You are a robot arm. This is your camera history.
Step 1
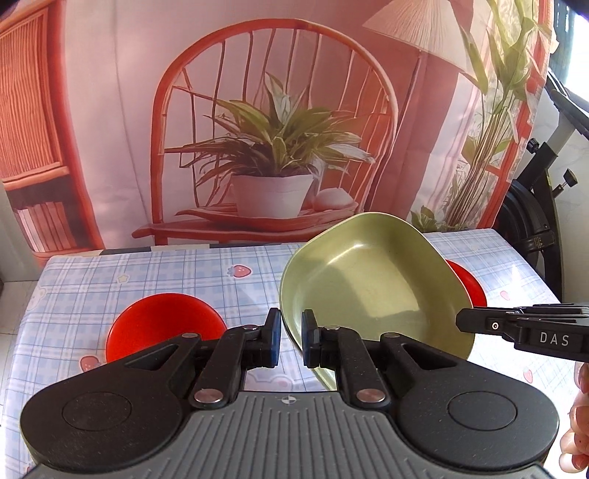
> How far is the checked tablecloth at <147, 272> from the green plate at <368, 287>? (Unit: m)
about 0.274 m
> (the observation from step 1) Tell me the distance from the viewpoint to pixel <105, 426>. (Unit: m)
about 0.041 m
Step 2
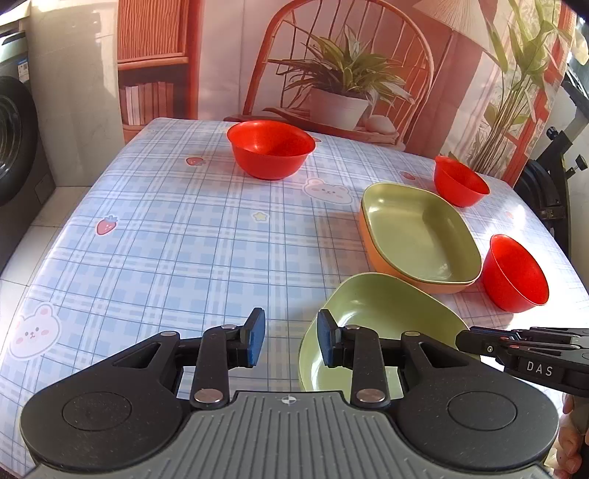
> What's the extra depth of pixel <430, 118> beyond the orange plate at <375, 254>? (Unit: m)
about 0.329 m
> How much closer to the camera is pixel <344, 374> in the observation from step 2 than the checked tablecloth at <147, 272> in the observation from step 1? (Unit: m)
0.146 m
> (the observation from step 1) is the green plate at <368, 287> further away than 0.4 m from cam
no
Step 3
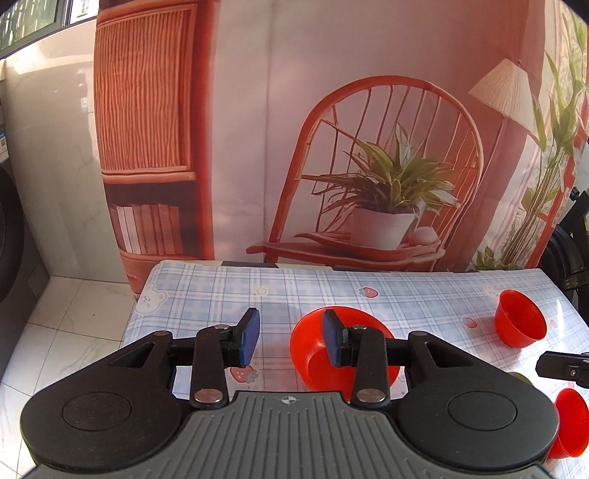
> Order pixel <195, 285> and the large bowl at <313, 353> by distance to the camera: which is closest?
the large bowl at <313, 353>
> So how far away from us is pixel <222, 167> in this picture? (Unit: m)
about 0.400 m
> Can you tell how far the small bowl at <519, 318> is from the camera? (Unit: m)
about 0.339 m
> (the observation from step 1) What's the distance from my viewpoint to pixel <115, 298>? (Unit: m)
about 0.286 m
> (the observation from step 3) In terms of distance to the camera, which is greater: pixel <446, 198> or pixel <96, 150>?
pixel <96, 150>
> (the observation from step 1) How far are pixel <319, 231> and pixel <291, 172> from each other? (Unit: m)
about 0.145 m
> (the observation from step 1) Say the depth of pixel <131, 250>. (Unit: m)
about 0.371 m
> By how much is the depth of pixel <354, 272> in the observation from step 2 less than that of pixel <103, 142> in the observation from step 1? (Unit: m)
0.049 m
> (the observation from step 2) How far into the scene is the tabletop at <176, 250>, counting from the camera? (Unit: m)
about 0.243 m
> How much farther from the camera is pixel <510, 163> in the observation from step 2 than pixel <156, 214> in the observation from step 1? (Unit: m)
0.213 m
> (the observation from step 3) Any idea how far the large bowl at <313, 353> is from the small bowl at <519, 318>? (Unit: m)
about 0.370 m
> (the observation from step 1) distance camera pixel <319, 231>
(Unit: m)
about 0.534 m
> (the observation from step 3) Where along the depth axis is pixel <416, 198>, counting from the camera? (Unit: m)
about 0.472 m
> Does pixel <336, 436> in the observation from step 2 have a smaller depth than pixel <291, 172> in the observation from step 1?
yes
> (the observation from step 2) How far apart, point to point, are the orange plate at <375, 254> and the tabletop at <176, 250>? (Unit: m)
about 0.183 m
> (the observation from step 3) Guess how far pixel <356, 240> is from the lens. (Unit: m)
about 0.514 m
